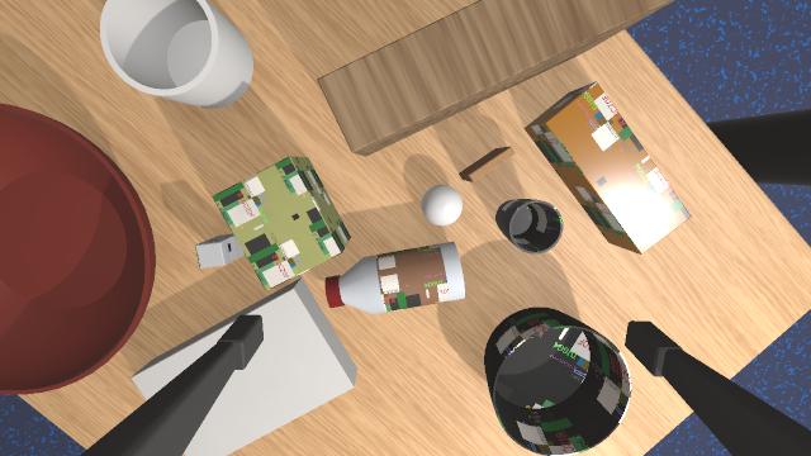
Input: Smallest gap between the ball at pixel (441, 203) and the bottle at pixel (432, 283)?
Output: 1.6 cm
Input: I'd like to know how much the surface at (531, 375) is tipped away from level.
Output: 0°
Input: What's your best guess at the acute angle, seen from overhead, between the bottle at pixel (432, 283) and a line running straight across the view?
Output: 10°
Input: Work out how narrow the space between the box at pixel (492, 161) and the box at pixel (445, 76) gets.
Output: 4.7 cm
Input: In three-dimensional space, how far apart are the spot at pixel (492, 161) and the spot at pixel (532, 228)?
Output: 9.3 cm
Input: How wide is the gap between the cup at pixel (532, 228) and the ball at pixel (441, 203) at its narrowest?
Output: 3.6 cm
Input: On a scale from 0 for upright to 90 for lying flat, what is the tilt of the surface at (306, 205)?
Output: 89°
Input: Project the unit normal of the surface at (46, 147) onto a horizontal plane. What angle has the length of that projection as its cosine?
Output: 50°
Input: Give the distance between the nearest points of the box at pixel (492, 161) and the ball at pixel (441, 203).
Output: 1.3 cm
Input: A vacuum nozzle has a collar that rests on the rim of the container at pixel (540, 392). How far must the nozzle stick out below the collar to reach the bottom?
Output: 6.6 cm
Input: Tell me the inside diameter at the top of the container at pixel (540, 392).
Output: 12.3 cm
